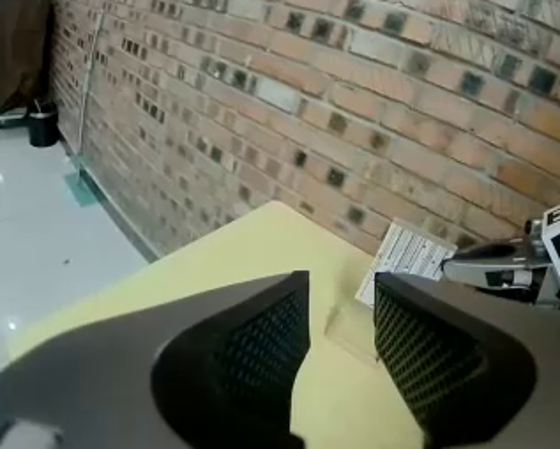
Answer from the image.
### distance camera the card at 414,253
Maybe 32.7 cm.

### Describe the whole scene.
Two dark gripper fingers with textured inner faces reach over a pale yellow surface beside a brick wall. A white, patterned flat piece stands near the wall, with part of another mechanical device to its right. A shiny light floor and a dark bin can be seen in the background on the left.

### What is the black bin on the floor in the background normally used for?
It is normally used for holding rubbish.

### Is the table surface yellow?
Yes, the table surface is pale yellow.

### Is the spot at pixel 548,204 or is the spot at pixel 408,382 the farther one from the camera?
I'd go with the spot at pixel 548,204.

